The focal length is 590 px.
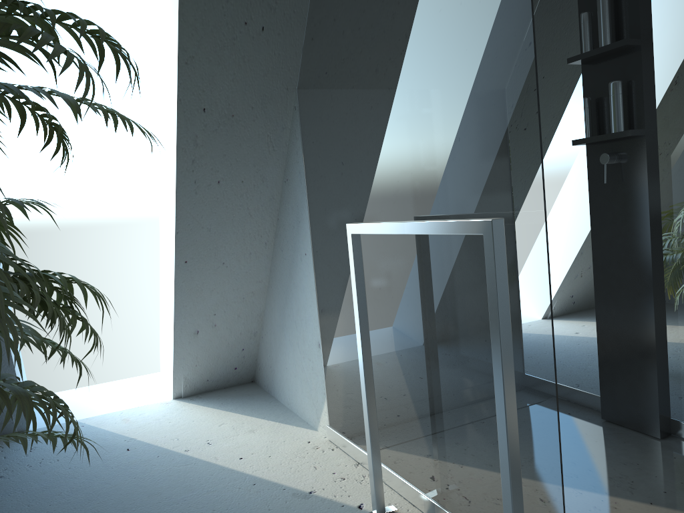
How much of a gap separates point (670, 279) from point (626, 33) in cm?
85

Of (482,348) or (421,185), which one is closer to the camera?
(482,348)

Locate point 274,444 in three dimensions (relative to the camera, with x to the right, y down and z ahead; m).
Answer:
(-0.27, 0.75, 2.35)

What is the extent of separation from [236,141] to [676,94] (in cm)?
154

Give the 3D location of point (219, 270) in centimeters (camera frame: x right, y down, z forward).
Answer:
(-55, 6, 264)

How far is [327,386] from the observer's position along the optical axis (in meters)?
2.29

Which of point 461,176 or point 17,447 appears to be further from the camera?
point 17,447

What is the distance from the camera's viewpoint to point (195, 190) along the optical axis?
233 centimetres

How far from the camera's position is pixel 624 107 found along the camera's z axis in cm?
205

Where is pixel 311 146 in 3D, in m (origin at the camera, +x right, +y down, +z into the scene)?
(-0.11, -0.40, 2.16)

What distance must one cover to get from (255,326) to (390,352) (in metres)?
1.31

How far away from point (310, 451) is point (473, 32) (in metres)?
1.61

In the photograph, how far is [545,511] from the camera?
1265mm

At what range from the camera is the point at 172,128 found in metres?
2.21

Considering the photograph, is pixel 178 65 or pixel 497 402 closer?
pixel 497 402

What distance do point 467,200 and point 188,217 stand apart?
1365mm

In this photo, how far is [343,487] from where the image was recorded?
1.94m

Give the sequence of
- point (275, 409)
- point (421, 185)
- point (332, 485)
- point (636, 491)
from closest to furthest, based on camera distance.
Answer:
point (421, 185), point (636, 491), point (332, 485), point (275, 409)

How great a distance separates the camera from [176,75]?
2020mm

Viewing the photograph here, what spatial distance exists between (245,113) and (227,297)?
0.93 meters

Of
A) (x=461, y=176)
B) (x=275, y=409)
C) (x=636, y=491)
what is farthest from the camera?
(x=275, y=409)

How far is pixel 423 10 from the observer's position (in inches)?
56.9

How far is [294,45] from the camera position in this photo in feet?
6.94
